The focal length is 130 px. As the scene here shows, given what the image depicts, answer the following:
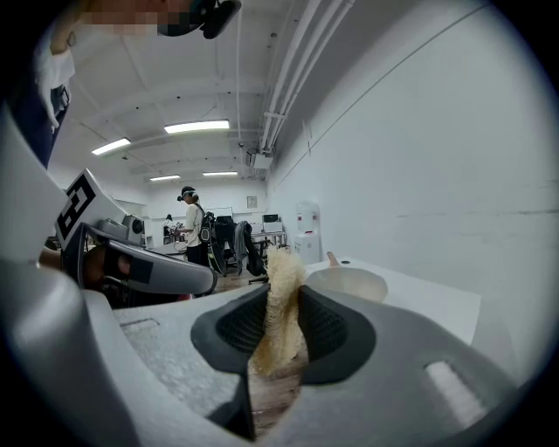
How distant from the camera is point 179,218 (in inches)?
179.76

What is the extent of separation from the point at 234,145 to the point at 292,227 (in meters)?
3.065

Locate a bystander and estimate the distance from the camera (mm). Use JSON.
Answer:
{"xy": [190, 230], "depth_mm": 1534}

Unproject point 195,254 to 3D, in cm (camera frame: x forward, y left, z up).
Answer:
(152.0, 113.5, -46.1)

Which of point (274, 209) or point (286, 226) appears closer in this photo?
point (286, 226)

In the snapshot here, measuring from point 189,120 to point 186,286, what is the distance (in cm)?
387.8

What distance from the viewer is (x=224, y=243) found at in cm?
227.0

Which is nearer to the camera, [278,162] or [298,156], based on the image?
[298,156]

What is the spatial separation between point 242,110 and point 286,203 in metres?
2.500

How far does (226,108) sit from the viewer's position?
7.541 feet

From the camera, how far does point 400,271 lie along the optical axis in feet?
2.434

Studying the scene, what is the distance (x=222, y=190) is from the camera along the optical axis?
17.163 feet

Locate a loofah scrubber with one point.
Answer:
(282, 287)

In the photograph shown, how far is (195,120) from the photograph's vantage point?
2362mm

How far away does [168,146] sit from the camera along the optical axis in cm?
288.1

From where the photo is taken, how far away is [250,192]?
18.194 ft

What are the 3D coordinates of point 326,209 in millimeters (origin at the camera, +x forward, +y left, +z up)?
(1717, -588, 124)

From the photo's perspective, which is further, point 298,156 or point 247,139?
point 247,139

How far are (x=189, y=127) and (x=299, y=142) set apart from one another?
2108 mm
